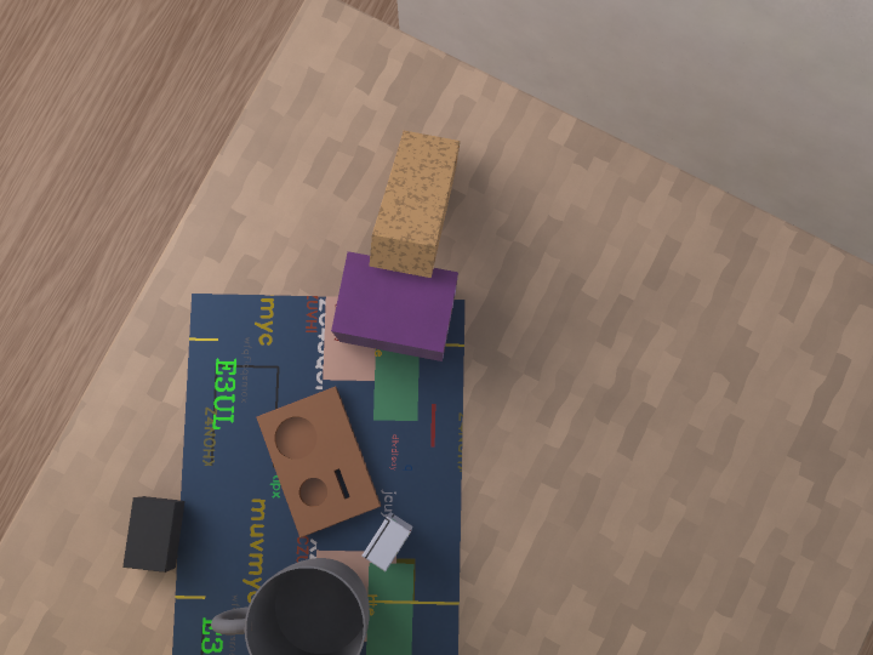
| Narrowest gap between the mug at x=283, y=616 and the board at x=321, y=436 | 1.7 centimeters |
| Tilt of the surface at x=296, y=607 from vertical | 90 degrees |
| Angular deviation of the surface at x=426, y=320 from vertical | 90 degrees |
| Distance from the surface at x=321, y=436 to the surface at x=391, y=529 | 9.8 centimeters |
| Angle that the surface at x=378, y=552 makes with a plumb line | 90 degrees |
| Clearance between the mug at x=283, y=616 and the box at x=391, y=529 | 1.5 centimeters |
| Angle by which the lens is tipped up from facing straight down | 7 degrees |
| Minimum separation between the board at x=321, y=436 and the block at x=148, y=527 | 7.4 centimeters |
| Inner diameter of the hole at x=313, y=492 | 2.2 centimeters |
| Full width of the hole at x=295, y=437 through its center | 3.2 centimeters |
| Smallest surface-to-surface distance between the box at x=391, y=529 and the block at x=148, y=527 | 14.3 centimeters |
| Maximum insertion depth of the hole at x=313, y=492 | 0.9 centimeters |
